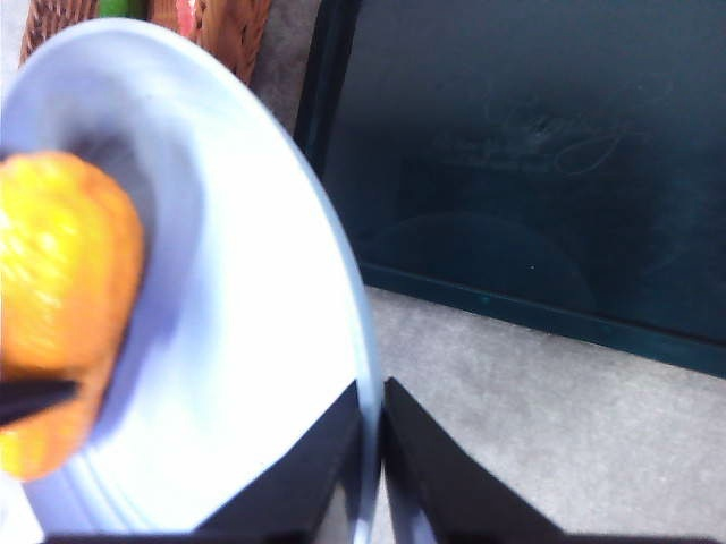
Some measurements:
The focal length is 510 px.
### Need depth of the surface at (632, 178) from the camera.
a: 19.8 cm b: 94.6 cm c: 9.0 cm d: 43.3 cm
a

### What's the depth to the flat black tray at (545, 159)?
a: 4.0 cm b: 7.0 cm c: 21.6 cm d: 12.3 cm
c

### Depth of the wicker basket at (226, 30) from the viewer?
a: 26.9 cm b: 6.8 cm c: 13.5 cm d: 3.4 cm
a

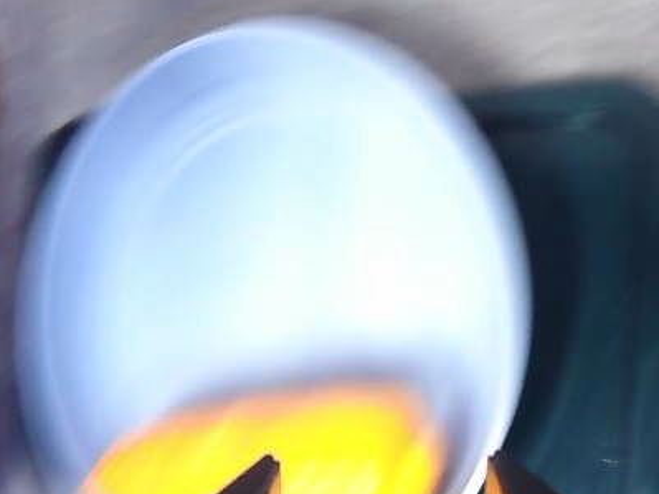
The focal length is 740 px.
### Need depth of the light-blue plate at (271, 202) from the camera.
a: 43.9 cm b: 27.9 cm
b

### What's the depth to the flat black tray at (600, 319)?
a: 21.6 cm b: 100.2 cm c: 10.1 cm d: 46.6 cm
a

### Depth of the corn at (336, 463) from the viewer?
a: 20.3 cm b: 12.9 cm
a

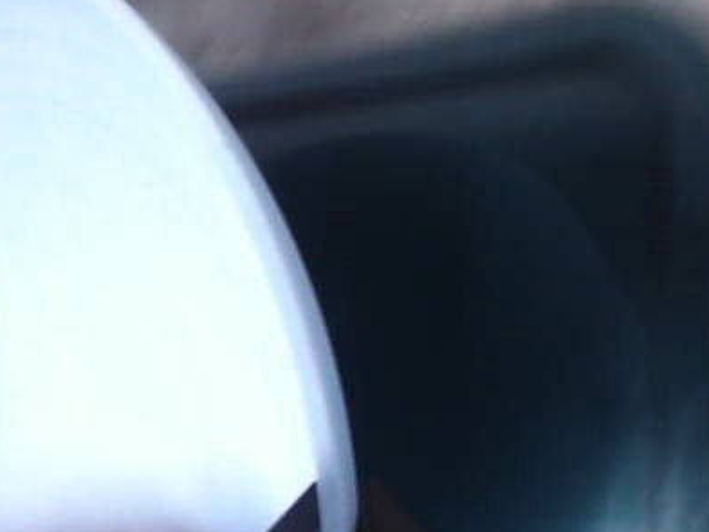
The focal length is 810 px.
### Need depth of the light-blue plate at (22, 276) from the camera.
a: 17.1 cm b: 11.0 cm
a

### What's the depth to the black rectangular tray at (509, 350)?
a: 18.2 cm b: 8.5 cm
a

### Depth of the surface at (55, 266) from the viewer?
a: 16.5 cm b: 25.2 cm c: 38.4 cm
a

